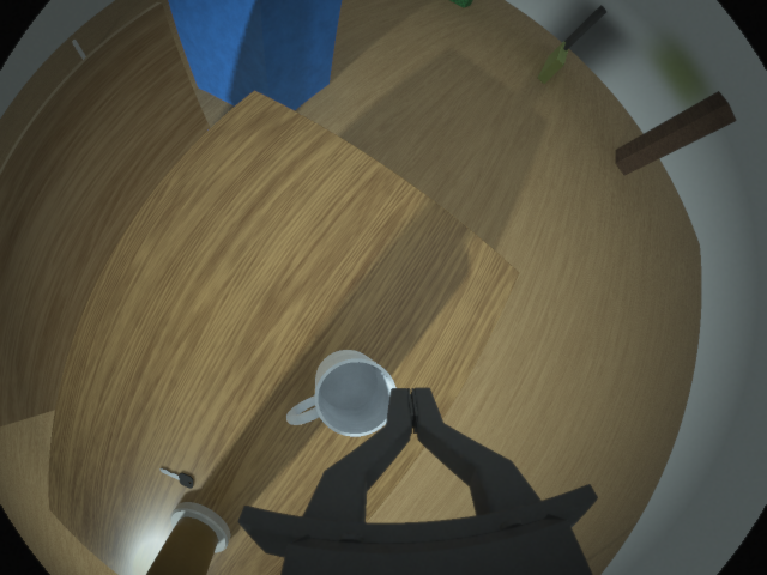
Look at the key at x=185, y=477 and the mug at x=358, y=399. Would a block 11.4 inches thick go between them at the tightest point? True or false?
false
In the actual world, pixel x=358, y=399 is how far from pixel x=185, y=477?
approximately 10.6 inches
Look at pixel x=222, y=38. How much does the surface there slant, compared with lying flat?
approximately 90°
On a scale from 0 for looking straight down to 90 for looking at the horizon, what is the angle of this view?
approximately 15°
